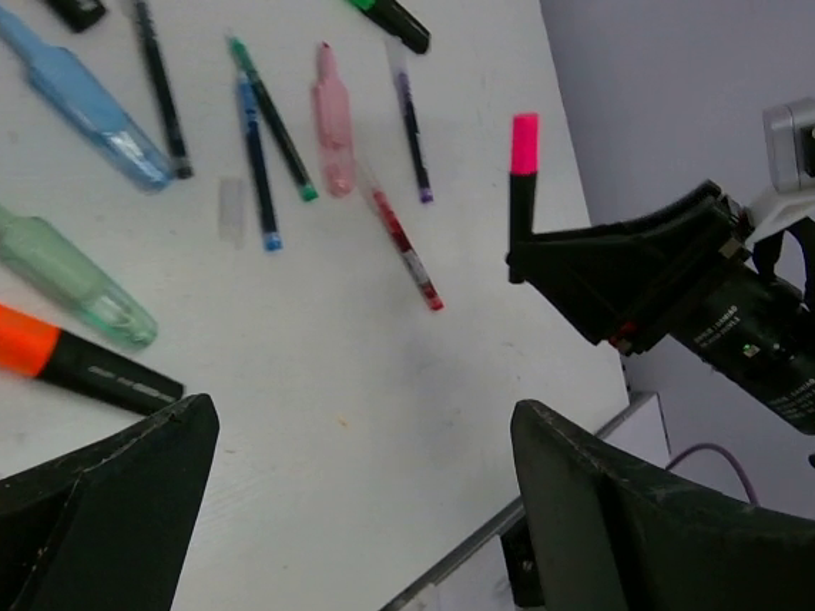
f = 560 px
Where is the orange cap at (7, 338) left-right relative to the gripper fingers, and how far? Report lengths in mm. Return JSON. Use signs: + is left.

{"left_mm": 168}

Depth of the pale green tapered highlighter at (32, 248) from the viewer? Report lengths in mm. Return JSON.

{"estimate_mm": 269}

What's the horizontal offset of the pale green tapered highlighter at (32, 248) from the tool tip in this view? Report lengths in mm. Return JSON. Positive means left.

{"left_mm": 165}

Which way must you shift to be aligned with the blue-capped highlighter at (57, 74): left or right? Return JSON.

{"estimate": "left"}

